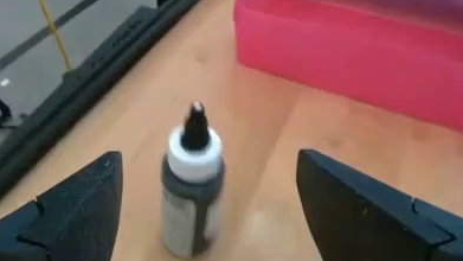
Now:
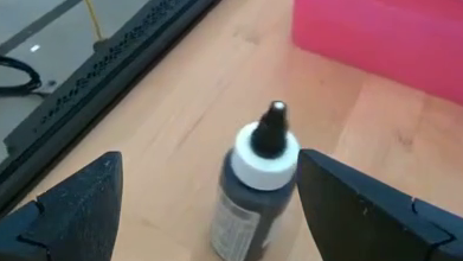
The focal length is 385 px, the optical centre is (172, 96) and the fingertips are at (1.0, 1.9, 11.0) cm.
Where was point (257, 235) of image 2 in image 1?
[197, 226]
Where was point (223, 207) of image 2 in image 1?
[166, 201]
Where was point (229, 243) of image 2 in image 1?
[175, 237]
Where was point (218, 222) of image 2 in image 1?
[165, 217]
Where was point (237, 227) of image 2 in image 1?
[179, 220]
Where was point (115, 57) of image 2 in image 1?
[79, 83]
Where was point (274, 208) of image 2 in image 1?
[206, 198]
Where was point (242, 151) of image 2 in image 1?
[174, 149]
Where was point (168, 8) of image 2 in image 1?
[129, 37]
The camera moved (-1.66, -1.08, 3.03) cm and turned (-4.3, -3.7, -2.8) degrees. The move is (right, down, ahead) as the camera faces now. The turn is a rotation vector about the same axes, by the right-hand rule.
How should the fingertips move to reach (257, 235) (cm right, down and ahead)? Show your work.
In image 1: (197, 226)
Lens distortion: small
With the camera's turn undone = (197, 226) rotated by (4.3, 3.7, 2.8) degrees = (216, 197)
Parallax in x = 216 - 257 = -41 px
Pixels from centre = 216 - 172 = 44 px
Depth = (focal length * move right - pixels from centre * move ahead) / parallax = (385 * (-1.66) - 44 * 3.03) / (-41) = (-639.1 - 133.32) / (-41) = -772.42 / (-41) = 18.8 cm
Right of the camera = (x - centre x) * depth / focal length = (257 - 172) * 18.8 / 385 = 4.2 cm
Down from the camera = (y - centre y) * depth / focal length = (235 - 96) * 18.8 / 385 = 6.8 cm
From the fingertips = (right, down, depth) - fingertips = (4.2, 6.8, 18.8) - (1.0, 1.9, 11.0) = (3.2, 4.9, 7.8) cm
Is that point where the fingertips would close? no
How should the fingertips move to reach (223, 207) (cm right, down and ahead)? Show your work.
In image 1: (166, 201)
Lens distortion: small
With the camera's turn undone = (166, 201) rotated by (4.3, 3.7, 2.8) degrees = (186, 171)
Parallax in x = 186 - 223 = -37 px
Pixels from centre = 186 - 172 = 14 px
Depth = (focal length * move right - pixels from centre * move ahead) / parallax = (385 * (-1.66) - 14 * 3.03) / (-37) = (-639.1 - 42.42) / (-37) = -681.52 / (-37) = 18.4 cm
Right of the camera = (x - centre x) * depth / focal length = (223 - 172) * 18.4 / 385 = 2.4 cm
Down from the camera = (y - centre y) * depth / focal length = (207 - 96) * 18.4 / 385 = 5.3 cm
From the fingertips = (right, down, depth) - fingertips = (2.4, 5.3, 18.4) - (1.0, 1.9, 11.0) = (1.4, 3.4, 7.4) cm
Is that point where the fingertips would close? no
